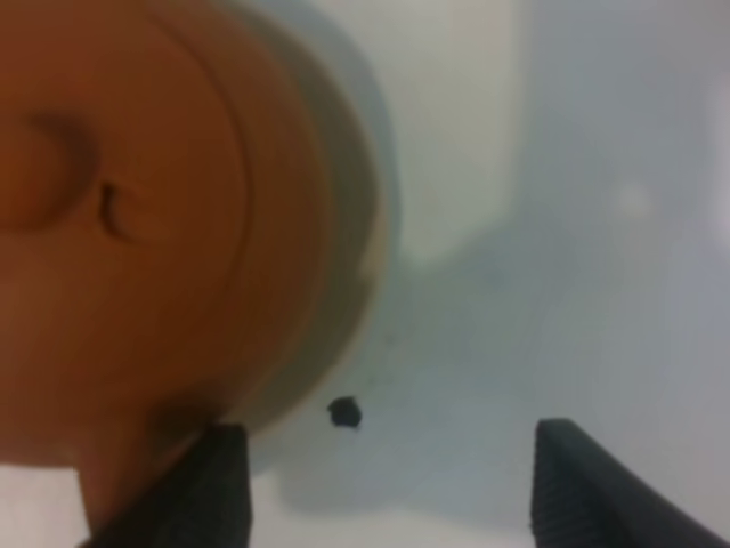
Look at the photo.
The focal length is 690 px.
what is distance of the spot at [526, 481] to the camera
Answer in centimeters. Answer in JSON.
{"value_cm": 17.1}
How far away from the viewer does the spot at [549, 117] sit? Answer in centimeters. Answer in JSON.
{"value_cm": 17.5}
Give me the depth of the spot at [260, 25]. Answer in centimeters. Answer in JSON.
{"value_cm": 16.2}
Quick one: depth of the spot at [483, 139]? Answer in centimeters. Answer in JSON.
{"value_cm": 17.3}
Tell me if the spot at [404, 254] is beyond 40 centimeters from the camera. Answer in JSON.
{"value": false}
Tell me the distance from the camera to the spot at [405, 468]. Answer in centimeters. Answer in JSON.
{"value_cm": 16.8}
